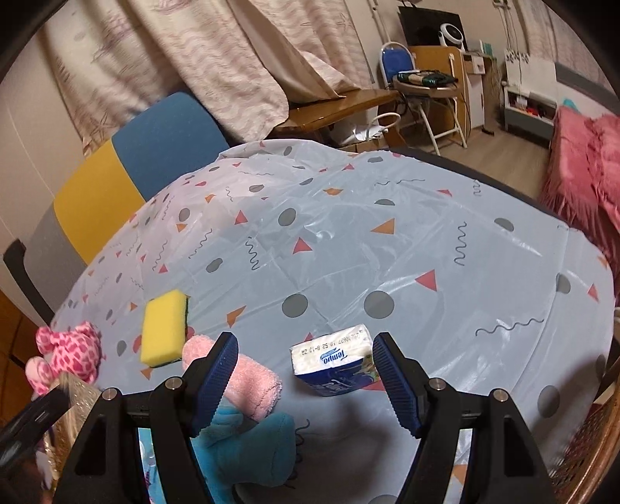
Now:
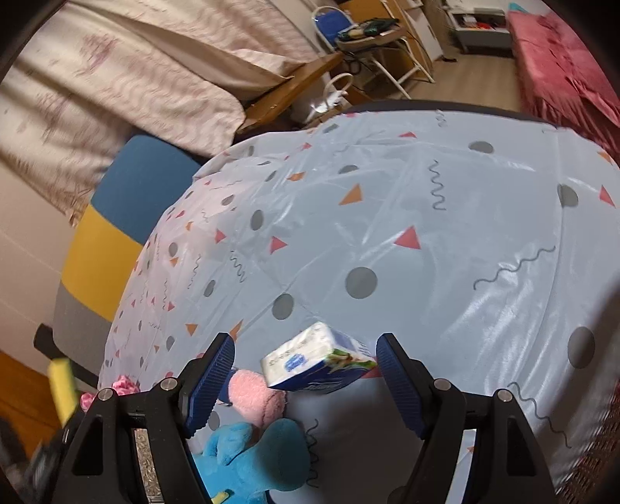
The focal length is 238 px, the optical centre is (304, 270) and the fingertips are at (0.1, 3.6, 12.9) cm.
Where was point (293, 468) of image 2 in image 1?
[282, 464]
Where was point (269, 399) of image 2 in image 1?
[269, 389]
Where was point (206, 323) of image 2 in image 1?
[201, 298]
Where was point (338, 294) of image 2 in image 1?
[356, 309]
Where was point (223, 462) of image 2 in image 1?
[204, 445]
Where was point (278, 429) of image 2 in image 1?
[279, 422]
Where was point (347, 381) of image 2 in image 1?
[352, 388]
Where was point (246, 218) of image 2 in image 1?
[276, 211]
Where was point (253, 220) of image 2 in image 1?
[283, 215]
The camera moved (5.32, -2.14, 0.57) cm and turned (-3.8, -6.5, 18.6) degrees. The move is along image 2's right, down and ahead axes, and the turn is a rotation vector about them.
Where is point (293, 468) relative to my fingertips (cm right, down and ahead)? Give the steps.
Match in image 1: (282, 464)
Lens distortion: too large to triangulate
Depth by eye ~ 13.6 cm
Right of the camera ~ -0.8 cm
Down from the camera ~ 15.2 cm
From the fingertips = (right, down, depth) - fingertips = (-0.8, 15.2, 13.6) - (0.1, 3.6, 12.9) = (-0.9, 11.6, 0.7) cm
Would closing now pinch that exact spot? no
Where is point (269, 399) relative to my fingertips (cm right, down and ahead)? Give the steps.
Match in image 1: (269, 389)
Lens distortion: too large to triangulate
Depth by eye ~ 18.5 cm
Right of the camera ~ -3.1 cm
Down from the camera ~ 11.2 cm
From the fingertips = (right, down, depth) - fingertips = (-3.1, 11.2, 18.5) - (0.1, 3.6, 12.9) = (-3.2, 7.6, 5.6) cm
Would closing now pinch that exact spot? no
